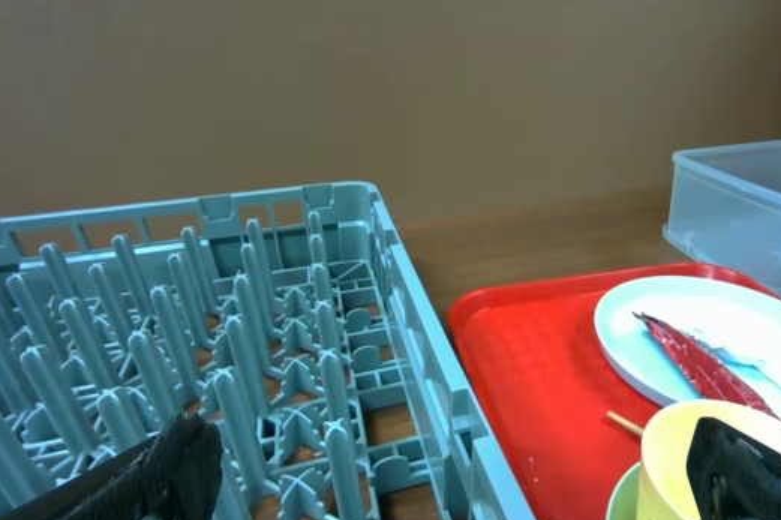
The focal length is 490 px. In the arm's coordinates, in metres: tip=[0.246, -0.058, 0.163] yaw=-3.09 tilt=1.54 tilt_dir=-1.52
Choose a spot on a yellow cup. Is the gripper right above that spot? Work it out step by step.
Yellow cup: at (679, 516)
Spot straight below the gripper: below the picture
Gap right in the picture ≈ 0.081 m
Gap up in the picture ≈ 0.045 m
Picture right, in the arm's axes = (cos(yaw), sin(yaw)) = (cos(-3.09), sin(-3.09)) = (-0.999, -0.052)
Picture up, in the arm's axes = (-sin(yaw), cos(yaw)) = (0.052, -0.999)
Move = gap right × picture right + gap up × picture up = 0.081 × (-0.999, -0.052) + 0.045 × (0.052, -0.999) = (-0.079, -0.049) m
Goal = tip + move = (0.246, -0.058) + (-0.079, -0.049) = (0.167, -0.107) m
Distance to move = √((-0.079)² + (-0.049)²) = 0.093 m
Lined up (within 0.02 m)? 0.093 ≥ 0.02, so no
